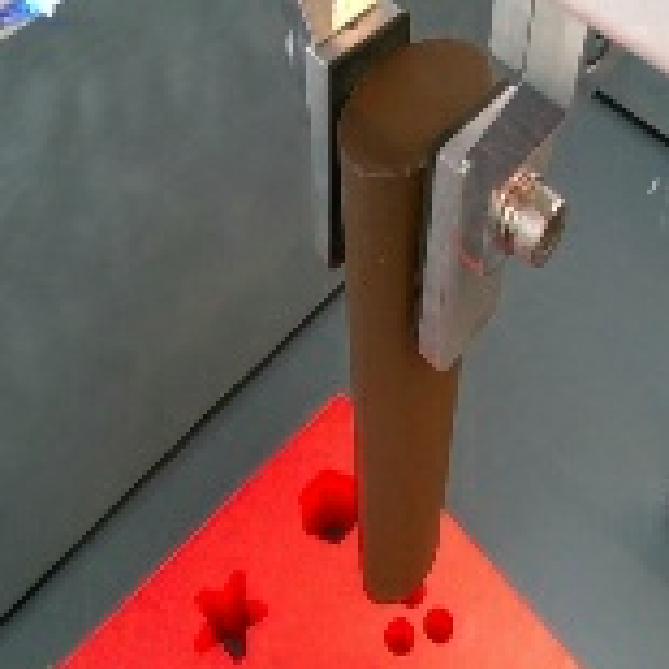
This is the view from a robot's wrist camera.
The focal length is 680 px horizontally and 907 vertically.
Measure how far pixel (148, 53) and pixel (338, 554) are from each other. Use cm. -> 26.1
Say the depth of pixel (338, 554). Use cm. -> 35.3
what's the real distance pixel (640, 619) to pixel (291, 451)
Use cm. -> 21.4
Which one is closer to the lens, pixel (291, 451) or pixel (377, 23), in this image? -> pixel (377, 23)
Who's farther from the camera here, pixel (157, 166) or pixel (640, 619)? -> pixel (157, 166)
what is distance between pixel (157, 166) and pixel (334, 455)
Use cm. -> 18.1
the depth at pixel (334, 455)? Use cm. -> 38.0
